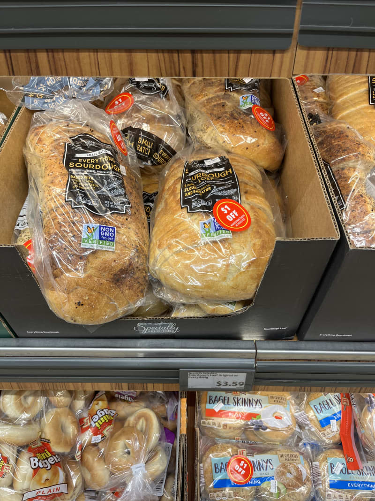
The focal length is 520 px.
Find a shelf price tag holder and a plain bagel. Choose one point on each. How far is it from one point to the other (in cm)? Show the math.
Shelf price tag holder: at (216, 380), depth ≈ 60.5 cm
Plain bagel: at (61, 428), depth ≈ 74.9 cm
Offset across the image ≈ 24.3 cm
Depth offset = 74.9 − 60.5 = 14.4 cm
Straight-line distance = √(offset across the image² + depth offset²) = √(24.3² + 14.4²) = 28.2 cm
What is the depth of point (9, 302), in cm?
54.5
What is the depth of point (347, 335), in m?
0.589
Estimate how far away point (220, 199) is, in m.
0.565
